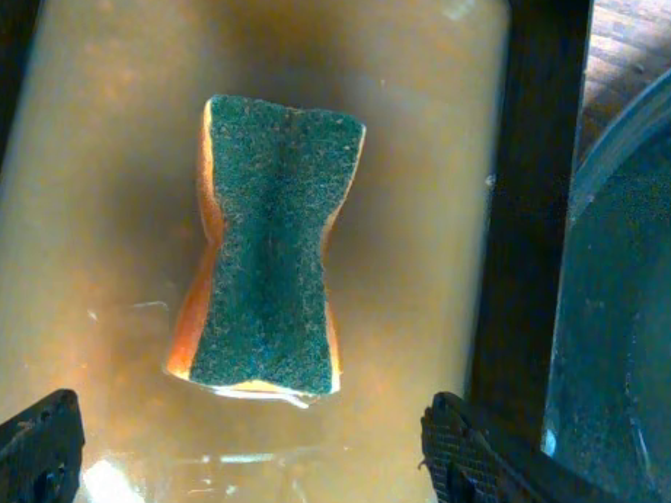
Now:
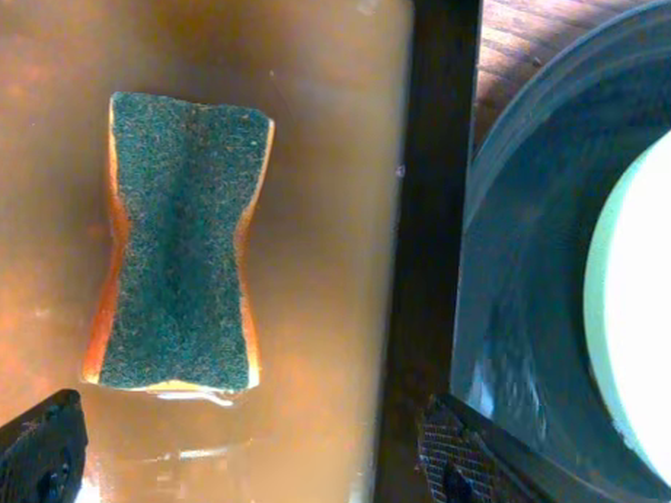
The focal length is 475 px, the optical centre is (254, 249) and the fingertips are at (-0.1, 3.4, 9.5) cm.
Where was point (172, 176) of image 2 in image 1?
[264, 178]
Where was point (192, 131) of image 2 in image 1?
[285, 135]
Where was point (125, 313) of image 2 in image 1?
[219, 311]
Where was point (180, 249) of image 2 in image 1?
[268, 251]
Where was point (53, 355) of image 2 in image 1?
[139, 349]
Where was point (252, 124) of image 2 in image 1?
[346, 129]
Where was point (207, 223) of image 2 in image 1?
[296, 225]
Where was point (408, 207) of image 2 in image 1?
[498, 217]
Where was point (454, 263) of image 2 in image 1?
[555, 269]
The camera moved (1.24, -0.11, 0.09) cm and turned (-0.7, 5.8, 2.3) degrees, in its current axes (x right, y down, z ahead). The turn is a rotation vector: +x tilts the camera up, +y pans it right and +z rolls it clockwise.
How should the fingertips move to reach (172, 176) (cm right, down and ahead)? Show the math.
Same point in image 1: (264, 178)
Lens distortion: small
Corrected for the turn = (264, 178) rotated by (0.7, -5.8, -2.3) degrees = (213, 172)
Disparity in x = 213 - 172 = 41 px
Pixels from centre = 213 - 254 = -41 px
Depth = (focal length × move right - pixels from centre × move ahead) / disparity = (475 × 1.24 - (-41) × 0.09) / 41 = (589 - (-3.69)) / 41 = 592.69 / 41 = 14.5 cm
Right of the camera = (x - centre x) × depth / focal length = (172 - 254) × 14.5 / 475 = -2.5 cm
Down from the camera = (y - centre y) × depth / focal length = (176 - 249) × 14.5 / 475 = -2.2 cm
Offset = (right, down, depth) - fingertips = (-2.5, -2.2, 14.5) - (-0.1, 3.4, 9.5) = (-2.4, -5.6, 5.0) cm
Between the fingers? no
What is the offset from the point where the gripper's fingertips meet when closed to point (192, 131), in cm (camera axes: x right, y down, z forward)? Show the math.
Same point in image 1: (285, 135)
Lens distortion: small
Corrected for the turn = (285, 135) rotated by (0.7, -5.8, -2.3) degrees = (232, 129)
Disparity in x = 232 - 192 = 40 px
Pixels from centre = 232 - 254 = -22 px
Depth = (focal length × move right - pixels from centre × move ahead) / disparity = (475 × 1.24 - (-22) × 0.09) / 40 = (589 - (-1.98)) / 40 = 590.98 / 40 = 14.8 cm
Right of the camera = (x - centre x) × depth / focal length = (192 - 254) × 14.8 / 475 = -1.9 cm
Down from the camera = (y - centre y) × depth / focal length = (131 - 249) × 14.8 / 475 = -3.7 cm
Offset = (right, down, depth) - fingertips = (-1.9, -3.7, 14.8) - (-0.1, 3.4, 9.5) = (-1.8, -7.1, 5.3) cm
Between the fingers? no
